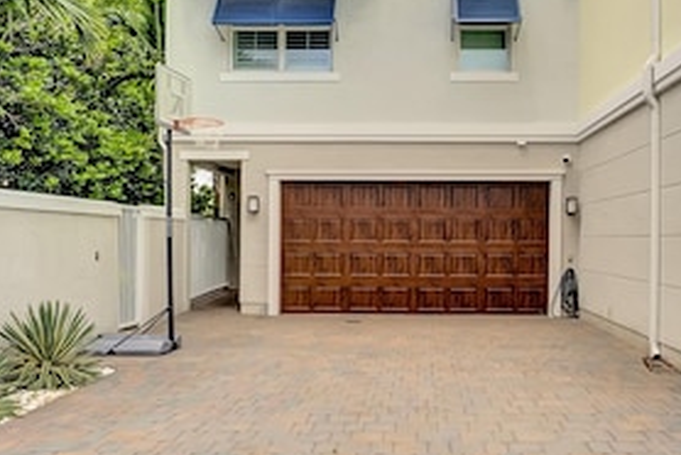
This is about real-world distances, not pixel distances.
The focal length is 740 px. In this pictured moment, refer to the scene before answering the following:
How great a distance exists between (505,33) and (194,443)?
30.5ft

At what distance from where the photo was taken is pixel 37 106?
49.4 feet

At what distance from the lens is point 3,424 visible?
5.90 m

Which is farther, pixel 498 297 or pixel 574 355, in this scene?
pixel 498 297

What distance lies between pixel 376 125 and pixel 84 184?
24.7 ft

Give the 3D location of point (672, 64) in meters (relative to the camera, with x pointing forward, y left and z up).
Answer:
(7.29, -3.39, 1.66)

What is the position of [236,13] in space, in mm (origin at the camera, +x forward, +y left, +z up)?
(12364, 1646, 3492)

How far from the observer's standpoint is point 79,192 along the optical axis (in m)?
16.7

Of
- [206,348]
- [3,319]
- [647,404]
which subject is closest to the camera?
[647,404]

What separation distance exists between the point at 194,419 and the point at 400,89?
7824 mm

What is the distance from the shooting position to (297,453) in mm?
4981

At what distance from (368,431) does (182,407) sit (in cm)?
173

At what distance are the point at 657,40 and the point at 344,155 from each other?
5732 millimetres

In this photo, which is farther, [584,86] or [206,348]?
[584,86]

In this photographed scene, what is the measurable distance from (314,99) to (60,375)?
6.80 meters

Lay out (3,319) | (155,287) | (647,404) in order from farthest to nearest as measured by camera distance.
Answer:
1. (155,287)
2. (3,319)
3. (647,404)

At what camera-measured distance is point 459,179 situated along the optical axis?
40.0ft

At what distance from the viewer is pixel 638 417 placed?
5.65 meters

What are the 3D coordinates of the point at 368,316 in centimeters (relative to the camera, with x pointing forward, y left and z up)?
(1200, -49, -144)

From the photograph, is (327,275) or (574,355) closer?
(574,355)

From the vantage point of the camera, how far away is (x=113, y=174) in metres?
17.0

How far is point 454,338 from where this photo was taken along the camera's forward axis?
9.66 m

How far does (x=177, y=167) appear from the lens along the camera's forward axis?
13.3 m
